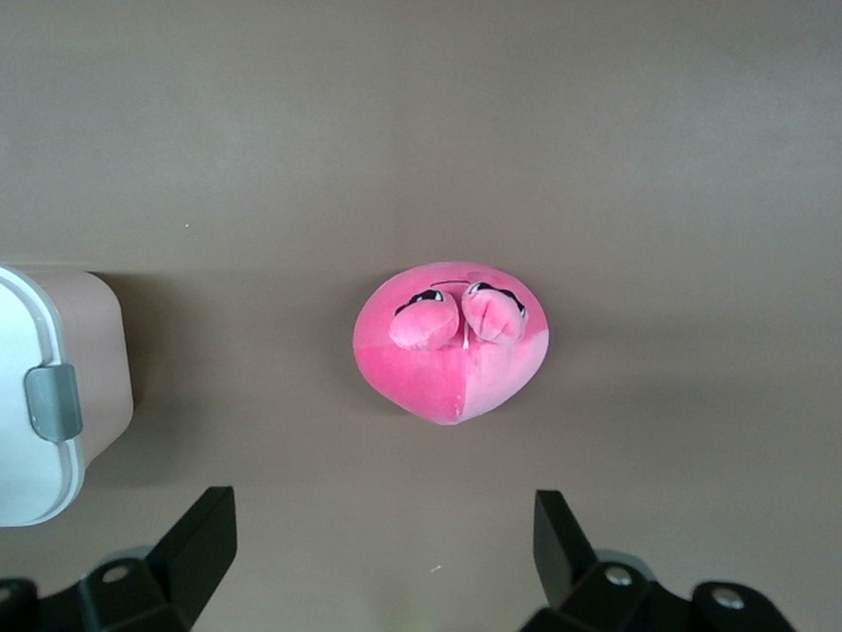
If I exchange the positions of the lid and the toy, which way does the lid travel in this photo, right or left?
right
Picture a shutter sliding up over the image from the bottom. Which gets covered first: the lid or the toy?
the lid
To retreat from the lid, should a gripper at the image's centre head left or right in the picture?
right
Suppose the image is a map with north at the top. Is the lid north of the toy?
no
